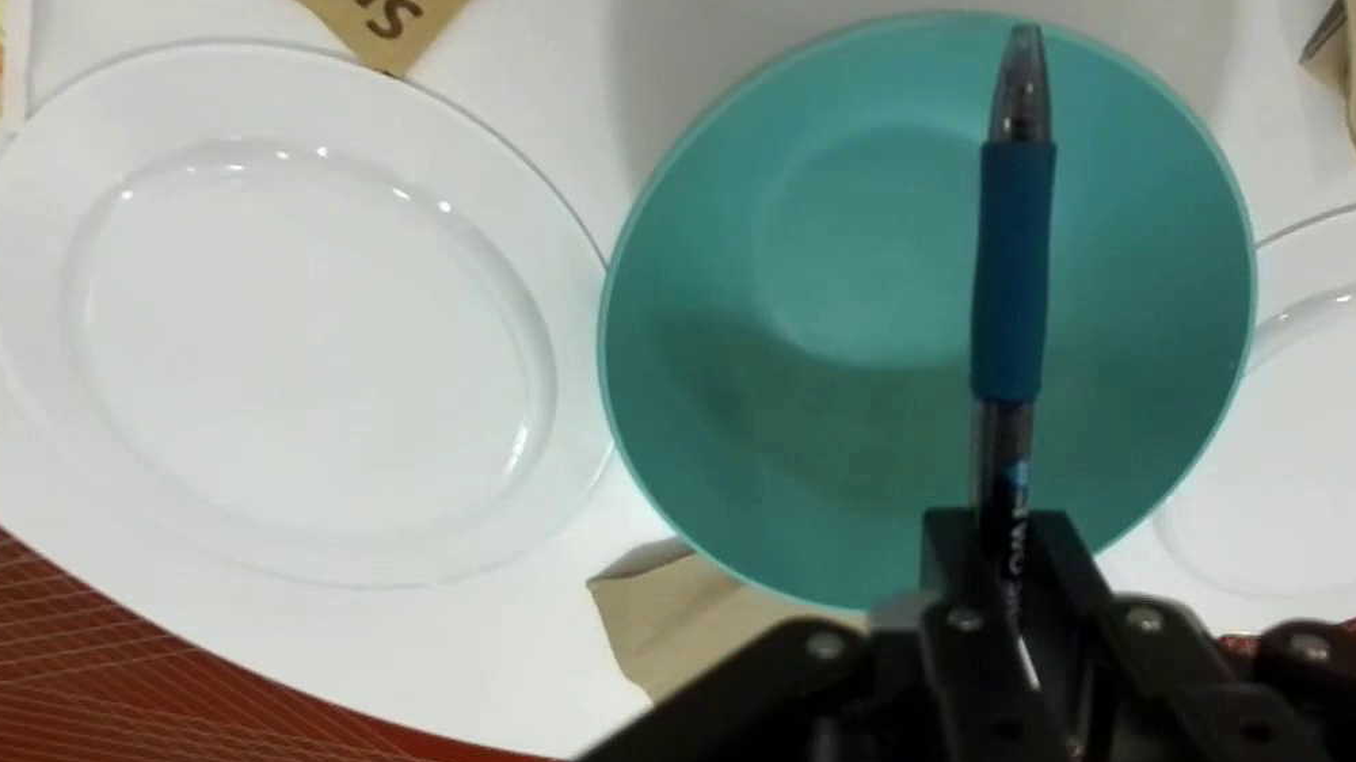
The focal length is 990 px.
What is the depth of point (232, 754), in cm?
73.9
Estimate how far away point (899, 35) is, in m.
0.220
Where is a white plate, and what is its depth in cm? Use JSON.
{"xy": [290, 269], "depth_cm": 28.6}
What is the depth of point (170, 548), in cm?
33.8
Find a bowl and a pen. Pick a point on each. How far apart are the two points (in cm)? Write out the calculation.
Bowl: pixel (784, 305), depth ~ 30.4 cm
Pen: pixel (1019, 153), depth ~ 13.7 cm
Offset in the image plane ~ 3.8 cm
Depth offset = 30.4 - 13.7 = 16.7 cm
Total distance = sqrt(offset in the image plane**2 + depth offset**2) = sqrt(3.8**2 + 16.7**2) = 17.1 cm
